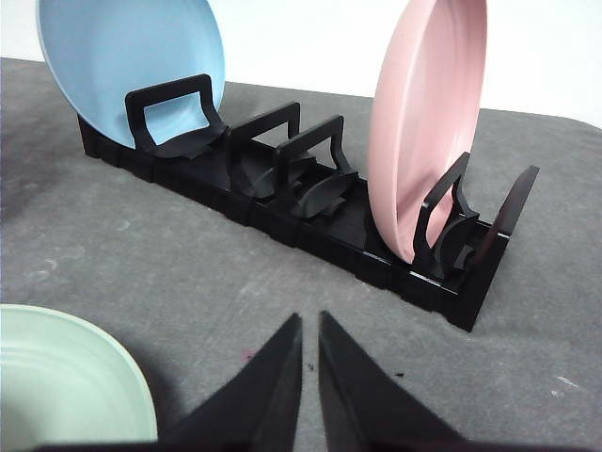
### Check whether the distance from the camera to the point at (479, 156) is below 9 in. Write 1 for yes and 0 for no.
0

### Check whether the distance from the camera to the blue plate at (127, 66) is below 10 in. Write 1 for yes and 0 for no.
0

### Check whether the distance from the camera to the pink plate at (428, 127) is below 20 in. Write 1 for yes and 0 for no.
1

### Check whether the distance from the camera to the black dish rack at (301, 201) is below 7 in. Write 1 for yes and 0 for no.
0

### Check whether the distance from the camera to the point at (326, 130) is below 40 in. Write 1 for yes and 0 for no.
1

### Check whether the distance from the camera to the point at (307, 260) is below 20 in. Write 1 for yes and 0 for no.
1

